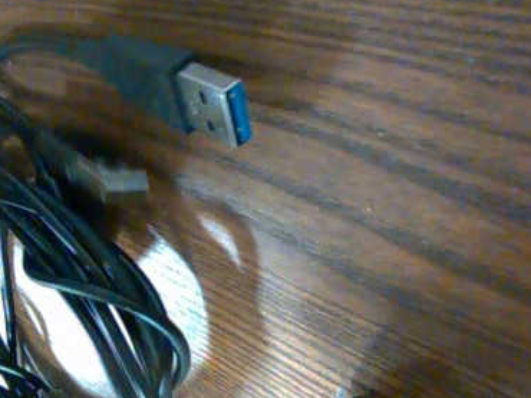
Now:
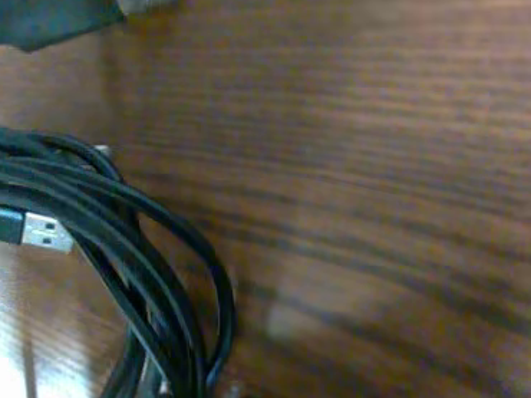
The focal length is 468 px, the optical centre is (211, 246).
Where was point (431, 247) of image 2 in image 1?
[371, 110]
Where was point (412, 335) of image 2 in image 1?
[351, 198]
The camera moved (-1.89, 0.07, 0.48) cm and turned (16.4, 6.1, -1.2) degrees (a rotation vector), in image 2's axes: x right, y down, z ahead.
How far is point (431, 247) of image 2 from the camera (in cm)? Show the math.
Same point in image 1: (371, 110)
Lens distortion: small
Corrected for the turn = (371, 110) rotated by (-16.4, -6.1, 1.2) degrees = (313, 252)
Disparity in x = 313 − 431 = -118 px
Pixels from centre = 313 − 211 = 102 px
Depth = (focal length × move right − pixels from centre × move ahead) / disparity = (468 × (-1.89) − 102 × 0.48) / (-118) = (-884.52 − 48.96) / (-118) = -933.48 / (-118) = 7.9 cm
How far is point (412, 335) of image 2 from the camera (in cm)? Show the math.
Same point in image 1: (351, 198)
Lens distortion: small
Corrected for the turn = (351, 198) rotated by (-16.4, -6.1, 1.2) degrees = (299, 335)
Disparity in x = 299 − 412 = -113 px
Pixels from centre = 299 − 211 = 88 px
Depth = (focal length × move right − pixels from centre × move ahead) / disparity = (468 × (-1.89) − 88 × 0.48) / (-113) = (-884.52 − 42.24) / (-113) = -926.76 / (-113) = 8.2 cm
